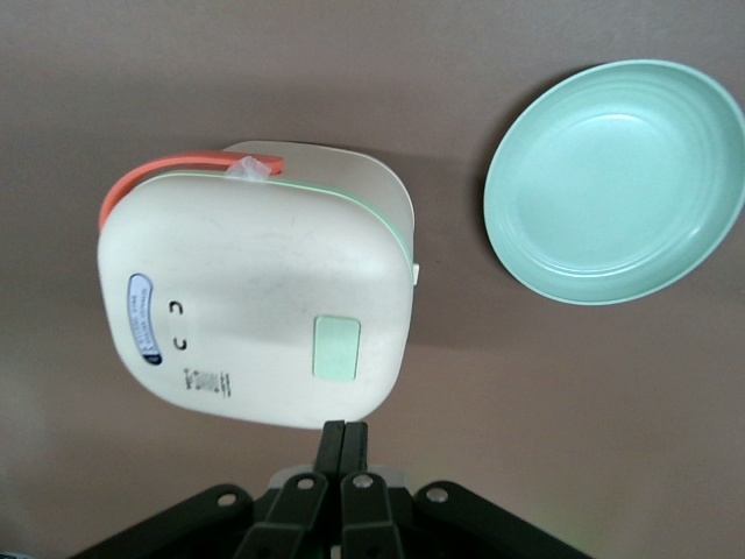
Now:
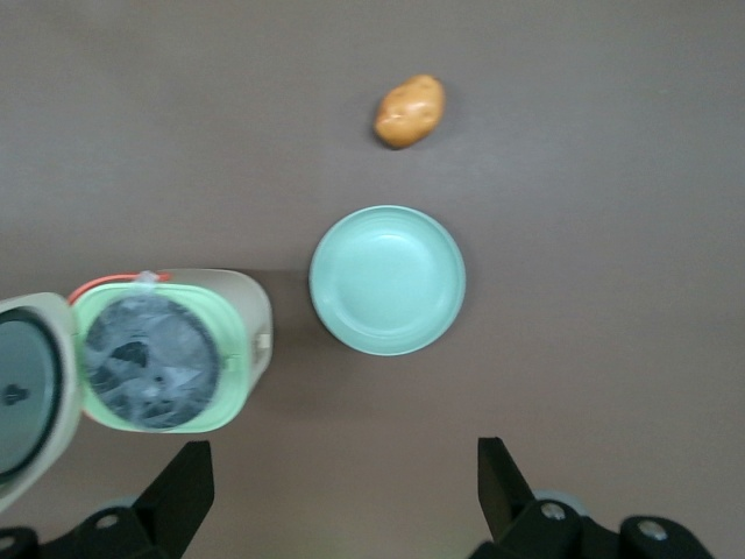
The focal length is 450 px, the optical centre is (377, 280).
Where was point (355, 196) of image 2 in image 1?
[583, 37]
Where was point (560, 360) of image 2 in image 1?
out of view
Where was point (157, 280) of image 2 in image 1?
[268, 173]
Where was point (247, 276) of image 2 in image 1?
[383, 164]
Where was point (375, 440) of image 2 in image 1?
[523, 401]
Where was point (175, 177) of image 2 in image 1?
out of view
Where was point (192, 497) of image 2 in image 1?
on the gripper
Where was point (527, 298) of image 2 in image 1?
out of view
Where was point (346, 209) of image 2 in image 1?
[561, 60]
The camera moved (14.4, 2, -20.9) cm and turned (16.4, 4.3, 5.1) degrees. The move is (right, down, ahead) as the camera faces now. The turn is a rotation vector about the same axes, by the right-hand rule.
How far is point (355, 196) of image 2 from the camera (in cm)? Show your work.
Same point in image 1: (583, 37)
Lens distortion: small
Corrected for the turn = (583, 37) rotated by (-16.4, -4.3, -5.1) degrees = (511, 176)
Shift in x = 511 − 355 = 156 px
Pixels from centre = 511 − 377 = 134 px
Depth = (focal length × move right − pixels from centre × move ahead) / shift = (450 × 14.4 − 134 × (-20.9)) / 156 = (6480 − (-2800.6)) / 156 = 9280.6 / 156 = 59.5 cm
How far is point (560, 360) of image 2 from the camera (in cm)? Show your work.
Same point in image 1: out of view, so can't triangulate
Estimated depth ≈ 62.6 cm
